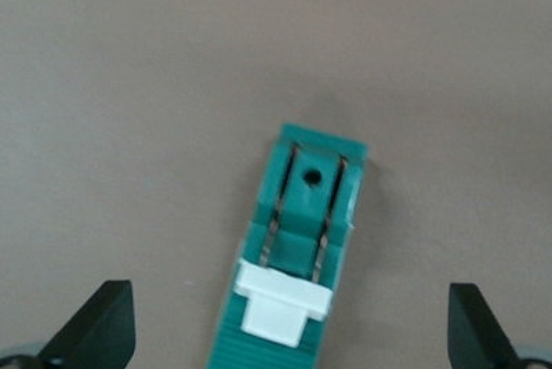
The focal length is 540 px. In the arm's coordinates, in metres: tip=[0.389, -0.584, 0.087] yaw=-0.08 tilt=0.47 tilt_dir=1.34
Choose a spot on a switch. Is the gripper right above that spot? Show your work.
Switch: at (291, 293)
Going straight down, the gripper lands at: (289, 315)
Offset right in the picture ≈ 0.000 m
Offset up in the picture ≈ 0.009 m
Picture right, in the arm's axes = (cos(yaw), sin(yaw)) = (cos(-0.08), sin(-0.08)) = (0.997, -0.080)
Picture up, in the arm's axes = (-sin(yaw), cos(yaw)) = (0.080, 0.997)
Move = offset right * picture right + offset up * picture up = 0.000 * (0.997, -0.080) + 0.009 * (0.080, 0.997) = (0.001, 0.009) m
Target = tip + move = (0.389, -0.584) + (0.001, 0.009) = (0.390, -0.575) m
Distance to move = sqrt(0.001^2 + 0.009^2) = 0.009 m
Lined up (within 0.02 m)? 0.009 < 0.02, so yes
